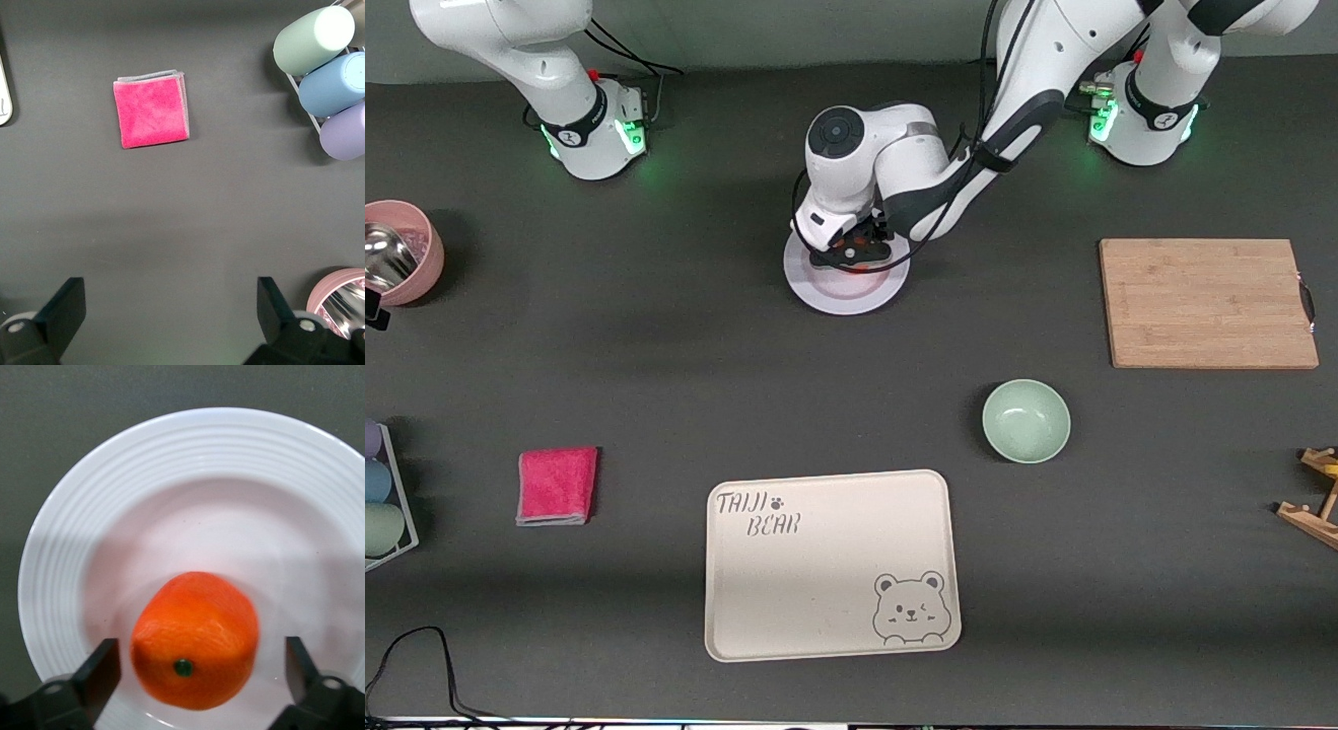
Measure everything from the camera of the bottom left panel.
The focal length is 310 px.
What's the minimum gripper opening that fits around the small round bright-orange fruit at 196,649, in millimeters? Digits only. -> 60
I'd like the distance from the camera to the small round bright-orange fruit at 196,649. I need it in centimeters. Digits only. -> 14
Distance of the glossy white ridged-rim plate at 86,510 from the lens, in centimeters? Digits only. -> 15
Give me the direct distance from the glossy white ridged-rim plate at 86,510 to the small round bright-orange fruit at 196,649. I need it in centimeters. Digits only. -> 9
